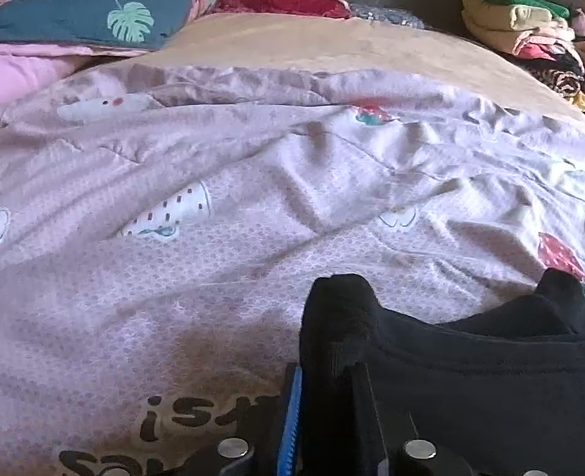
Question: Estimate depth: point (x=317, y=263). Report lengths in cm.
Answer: Estimated at 20.7cm.

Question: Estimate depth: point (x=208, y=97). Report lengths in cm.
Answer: Estimated at 36.1cm.

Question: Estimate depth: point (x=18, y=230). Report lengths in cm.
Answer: Estimated at 20.9cm.

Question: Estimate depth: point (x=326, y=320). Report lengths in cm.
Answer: Estimated at 12.8cm.

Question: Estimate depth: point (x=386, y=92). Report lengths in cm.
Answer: Estimated at 40.6cm.

